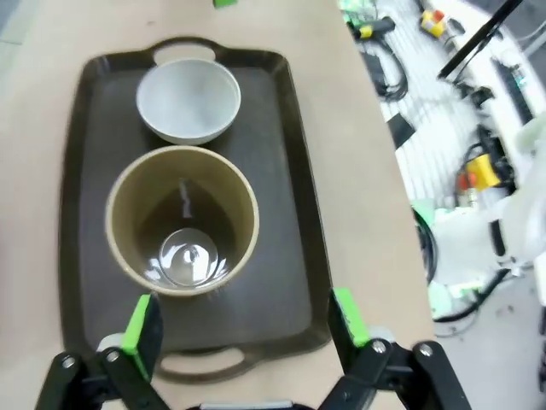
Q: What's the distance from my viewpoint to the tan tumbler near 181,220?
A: 288 millimetres
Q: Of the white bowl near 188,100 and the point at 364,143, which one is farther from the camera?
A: the point at 364,143
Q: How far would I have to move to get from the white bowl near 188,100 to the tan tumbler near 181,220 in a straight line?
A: 167 millimetres
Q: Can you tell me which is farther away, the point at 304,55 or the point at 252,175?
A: the point at 304,55
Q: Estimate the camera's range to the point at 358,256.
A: 370 millimetres
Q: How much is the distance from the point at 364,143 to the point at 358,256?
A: 167 millimetres
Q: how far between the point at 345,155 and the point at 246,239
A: 270 millimetres
